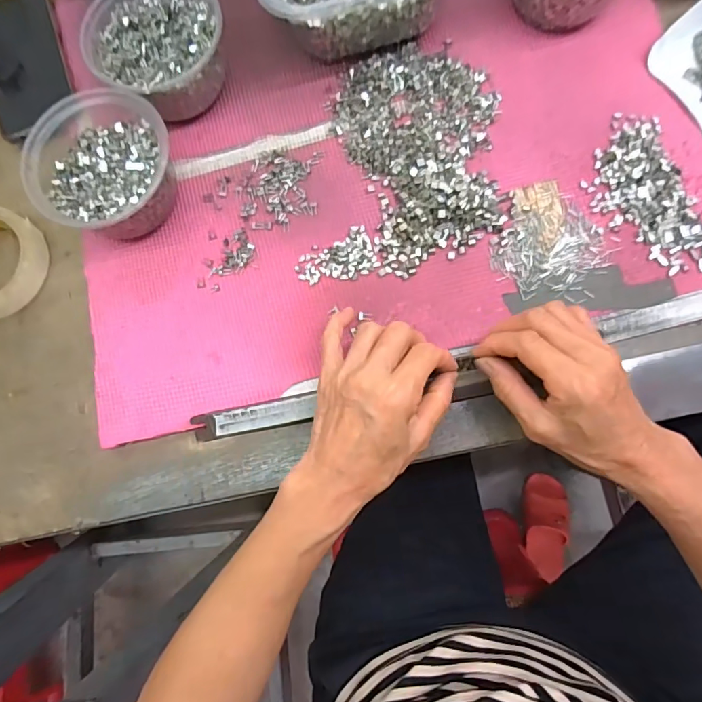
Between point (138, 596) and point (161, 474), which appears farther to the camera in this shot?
point (138, 596)

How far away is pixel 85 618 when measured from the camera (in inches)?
34.01

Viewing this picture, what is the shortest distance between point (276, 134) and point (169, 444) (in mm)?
284

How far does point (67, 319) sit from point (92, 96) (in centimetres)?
18.3

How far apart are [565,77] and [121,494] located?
0.51m

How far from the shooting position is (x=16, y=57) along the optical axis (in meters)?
0.57

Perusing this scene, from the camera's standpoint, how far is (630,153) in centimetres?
38.5

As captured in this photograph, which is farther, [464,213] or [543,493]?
[543,493]

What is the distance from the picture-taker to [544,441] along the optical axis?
0.31 meters

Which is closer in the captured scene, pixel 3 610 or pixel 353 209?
pixel 353 209

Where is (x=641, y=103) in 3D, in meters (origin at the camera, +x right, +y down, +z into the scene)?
(0.238, -0.202, 0.401)

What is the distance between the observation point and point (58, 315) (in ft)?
1.36

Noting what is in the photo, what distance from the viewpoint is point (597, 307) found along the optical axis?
36.4 cm

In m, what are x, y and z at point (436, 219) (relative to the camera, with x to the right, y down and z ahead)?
(0.068, -0.104, 0.381)

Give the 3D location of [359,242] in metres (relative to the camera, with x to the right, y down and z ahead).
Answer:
(0.007, -0.088, 0.391)

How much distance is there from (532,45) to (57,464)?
1.762ft

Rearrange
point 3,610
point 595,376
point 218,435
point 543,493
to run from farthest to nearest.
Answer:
point 543,493, point 3,610, point 218,435, point 595,376

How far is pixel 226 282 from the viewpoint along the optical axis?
396 mm

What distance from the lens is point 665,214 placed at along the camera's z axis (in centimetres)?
36.8

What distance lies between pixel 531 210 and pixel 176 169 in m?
0.30

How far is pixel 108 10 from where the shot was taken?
0.41 m

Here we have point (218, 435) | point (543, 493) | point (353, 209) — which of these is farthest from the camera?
point (543, 493)

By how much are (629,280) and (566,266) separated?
4.8cm
